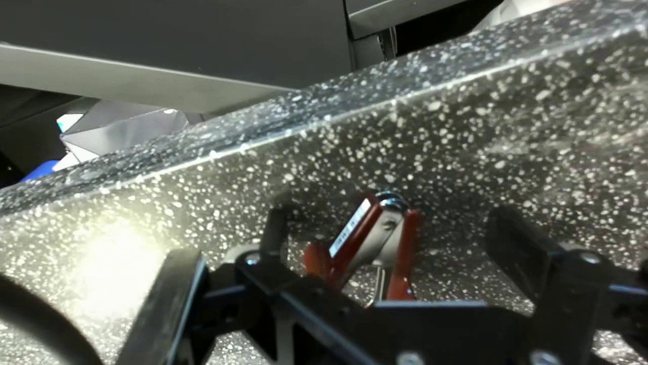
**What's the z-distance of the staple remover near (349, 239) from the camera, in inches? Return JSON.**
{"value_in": 6.2}

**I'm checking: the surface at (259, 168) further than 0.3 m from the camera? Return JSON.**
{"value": false}

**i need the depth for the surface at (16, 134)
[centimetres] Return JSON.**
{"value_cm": 61.1}

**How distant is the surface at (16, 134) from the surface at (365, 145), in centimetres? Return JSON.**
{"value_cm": 70.5}

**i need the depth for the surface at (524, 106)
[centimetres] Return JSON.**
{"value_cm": 13.0}

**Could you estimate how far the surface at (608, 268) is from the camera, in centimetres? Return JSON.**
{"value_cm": 12.0}

